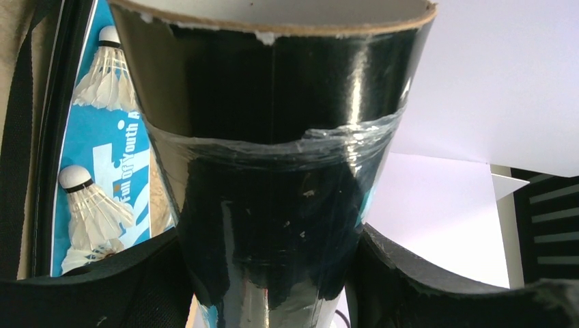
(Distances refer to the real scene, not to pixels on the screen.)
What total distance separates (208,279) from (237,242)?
0.024 metres

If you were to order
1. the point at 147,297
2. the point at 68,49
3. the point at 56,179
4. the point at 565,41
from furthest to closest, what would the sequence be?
the point at 565,41
the point at 56,179
the point at 68,49
the point at 147,297

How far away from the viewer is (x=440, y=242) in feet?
3.105

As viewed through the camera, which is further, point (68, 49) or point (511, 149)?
point (511, 149)

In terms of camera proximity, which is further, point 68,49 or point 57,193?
point 57,193

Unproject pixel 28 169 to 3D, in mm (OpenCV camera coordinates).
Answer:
(-246, 3, 269)

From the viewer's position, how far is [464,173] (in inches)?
40.70

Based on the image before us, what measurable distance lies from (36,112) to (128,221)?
0.643ft

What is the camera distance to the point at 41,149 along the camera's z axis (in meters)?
0.274

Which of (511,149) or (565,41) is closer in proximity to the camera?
(565,41)

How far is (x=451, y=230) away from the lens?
962 mm

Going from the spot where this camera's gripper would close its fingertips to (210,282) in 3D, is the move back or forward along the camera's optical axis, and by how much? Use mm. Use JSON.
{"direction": "back", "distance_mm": 51}

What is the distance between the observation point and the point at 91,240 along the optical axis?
1.077 feet

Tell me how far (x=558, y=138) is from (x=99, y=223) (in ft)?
3.633

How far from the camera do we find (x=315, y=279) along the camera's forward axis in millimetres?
97

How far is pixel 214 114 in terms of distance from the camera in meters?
0.060

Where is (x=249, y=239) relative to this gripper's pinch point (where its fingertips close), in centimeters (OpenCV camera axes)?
(-0.5, -0.5, -6.6)

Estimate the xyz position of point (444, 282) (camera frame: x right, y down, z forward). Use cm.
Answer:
(3.6, 2.8, 6.9)

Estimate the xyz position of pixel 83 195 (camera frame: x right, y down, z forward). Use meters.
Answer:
(-0.219, 0.030, 0.303)

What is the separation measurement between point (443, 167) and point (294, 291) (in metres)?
1.085

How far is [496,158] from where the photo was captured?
98.6cm

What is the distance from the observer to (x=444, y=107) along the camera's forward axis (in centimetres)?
78.4

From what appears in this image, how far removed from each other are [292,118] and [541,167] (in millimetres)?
1259

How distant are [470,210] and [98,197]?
3.476 ft

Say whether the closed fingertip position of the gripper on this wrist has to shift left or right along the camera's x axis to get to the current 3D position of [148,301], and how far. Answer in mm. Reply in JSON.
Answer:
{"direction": "left", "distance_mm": 36}

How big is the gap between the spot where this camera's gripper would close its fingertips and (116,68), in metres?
0.248

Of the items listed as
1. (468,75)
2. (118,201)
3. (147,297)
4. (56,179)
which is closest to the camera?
(147,297)
